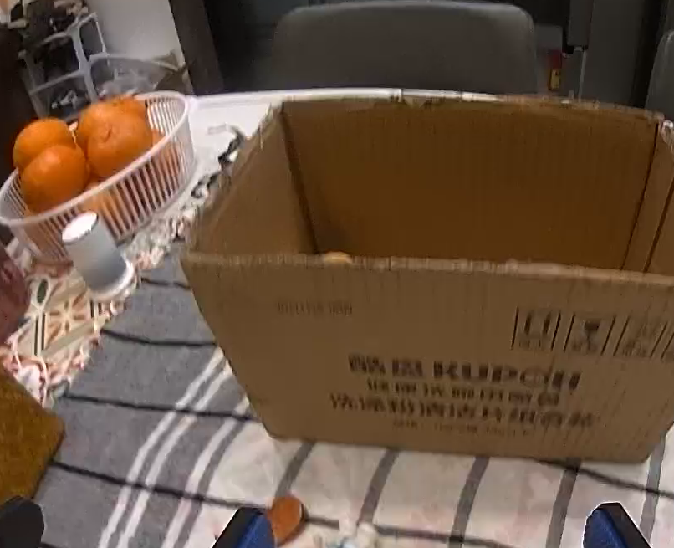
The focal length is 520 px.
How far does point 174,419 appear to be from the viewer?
0.334 metres

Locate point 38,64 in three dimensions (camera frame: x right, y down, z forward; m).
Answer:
(-1.095, -0.799, 1.534)

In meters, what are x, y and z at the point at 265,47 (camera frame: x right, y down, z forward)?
(-0.276, -0.811, 1.707)

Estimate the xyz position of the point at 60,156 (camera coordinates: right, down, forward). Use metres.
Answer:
(-0.271, -0.125, 0.445)

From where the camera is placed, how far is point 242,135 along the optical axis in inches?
24.69

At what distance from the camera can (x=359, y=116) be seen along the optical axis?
0.300m

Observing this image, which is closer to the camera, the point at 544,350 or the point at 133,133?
the point at 544,350

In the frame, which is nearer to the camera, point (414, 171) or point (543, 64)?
point (414, 171)

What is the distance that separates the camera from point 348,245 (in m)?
0.372

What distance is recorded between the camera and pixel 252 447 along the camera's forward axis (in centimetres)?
30.8

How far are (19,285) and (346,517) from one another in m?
0.422

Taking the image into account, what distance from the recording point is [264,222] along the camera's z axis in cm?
29.5

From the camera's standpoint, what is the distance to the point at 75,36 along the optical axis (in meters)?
1.484

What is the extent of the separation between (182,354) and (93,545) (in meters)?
0.156

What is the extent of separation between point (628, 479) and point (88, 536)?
34.3 cm

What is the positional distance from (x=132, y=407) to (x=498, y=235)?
0.937 feet

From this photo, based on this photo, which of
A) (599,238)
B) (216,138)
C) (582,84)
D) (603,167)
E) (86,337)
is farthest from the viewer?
(582,84)

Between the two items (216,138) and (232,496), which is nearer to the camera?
(232,496)

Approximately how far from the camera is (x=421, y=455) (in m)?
0.283

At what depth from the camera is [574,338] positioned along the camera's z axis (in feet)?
0.599

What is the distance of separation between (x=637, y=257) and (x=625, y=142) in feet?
0.262

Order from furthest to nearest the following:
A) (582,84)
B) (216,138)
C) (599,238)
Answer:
1. (582,84)
2. (216,138)
3. (599,238)

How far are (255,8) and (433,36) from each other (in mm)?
1223
